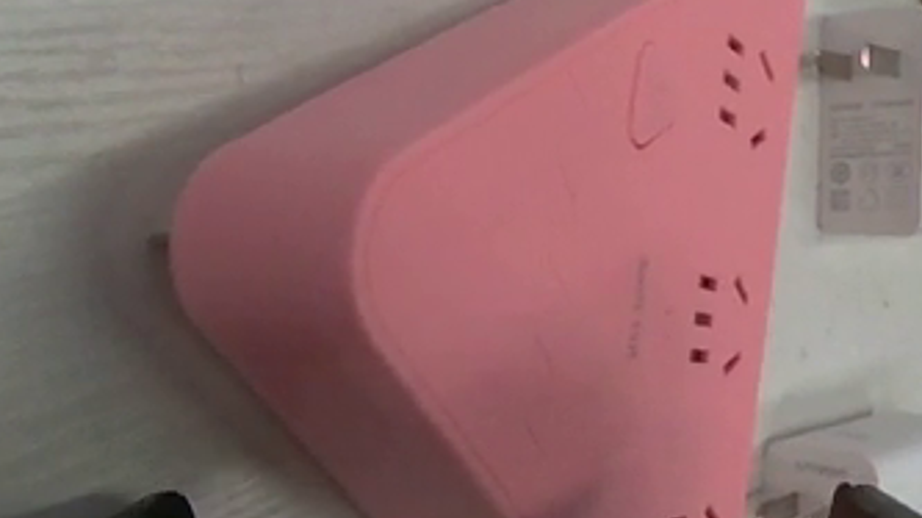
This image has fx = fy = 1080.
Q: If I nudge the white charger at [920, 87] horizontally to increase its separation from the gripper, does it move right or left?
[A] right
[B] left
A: [A] right
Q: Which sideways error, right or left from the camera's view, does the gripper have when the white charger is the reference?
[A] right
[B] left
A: [B] left
